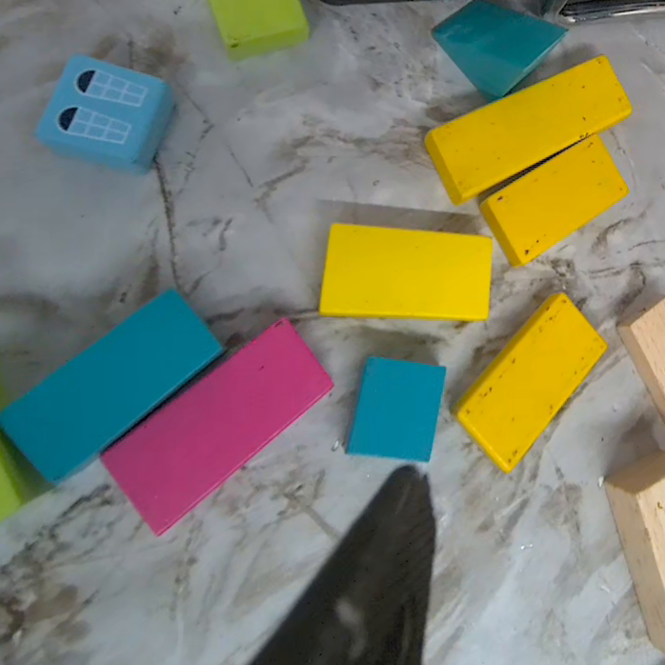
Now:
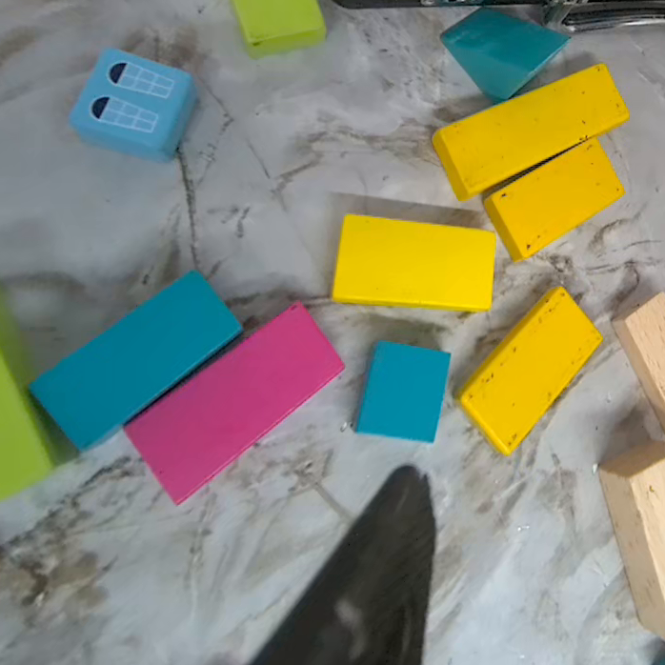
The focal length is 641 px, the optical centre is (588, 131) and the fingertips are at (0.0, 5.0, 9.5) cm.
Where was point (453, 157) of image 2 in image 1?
[447, 159]
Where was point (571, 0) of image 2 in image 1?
out of view
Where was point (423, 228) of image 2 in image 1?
[415, 235]
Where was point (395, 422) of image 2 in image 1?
[389, 441]
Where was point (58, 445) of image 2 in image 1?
[26, 478]
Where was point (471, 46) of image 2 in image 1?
[463, 41]
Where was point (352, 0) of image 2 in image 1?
out of view
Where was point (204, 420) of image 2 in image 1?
[186, 445]
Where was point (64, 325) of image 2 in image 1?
[37, 348]
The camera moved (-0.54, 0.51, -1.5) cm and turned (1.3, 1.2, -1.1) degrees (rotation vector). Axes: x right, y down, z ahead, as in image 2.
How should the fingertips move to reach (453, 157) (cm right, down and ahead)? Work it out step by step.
Match in image 1: (447, 159)
Lens distortion: small
With the camera's turn undone = (447, 159) rotated by (-1.3, -1.2, 1.1) degrees = (432, 171)
Shift in x = 432 - 453 = -21 px
Pixels from centre = 432 - 588 = -156 px
Depth = (focal length * move right - pixels from centre * move ahead) / shift = (641 * (-0.54) - (-156) * (-1.5)) / (-21) = (-346.14 - 234) / (-21) = -580.14 / (-21) = 27.6 cm
Right of the camera = (x - centre x) * depth / focal length = (453 - 588) * 27.6 / 641 = -5.8 cm
Down from the camera = (y - centre y) * depth / focal length = (157 - 131) * 27.6 / 641 = 1.1 cm
From the fingertips = (right, down, depth) - fingertips = (-5.8, 1.1, 27.6) - (0.0, 5.0, 9.5) = (-5.8, -3.9, 18.1) cm
If I closed now, would that point be between the fingertips? no
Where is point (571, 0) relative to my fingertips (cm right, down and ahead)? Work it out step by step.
Match in image 1: out of view, so can't triangulate
Depth ~ 28.6 cm
Right of the camera ~ -0.8 cm
Down from the camera ~ -5.5 cm
From the fingertips = (right, down, depth) - fingertips = (-0.8, -5.5, 28.6) - (0.0, 5.0, 9.5) = (-0.8, -10.5, 19.1) cm
If I closed now, would that point be between the fingertips? no
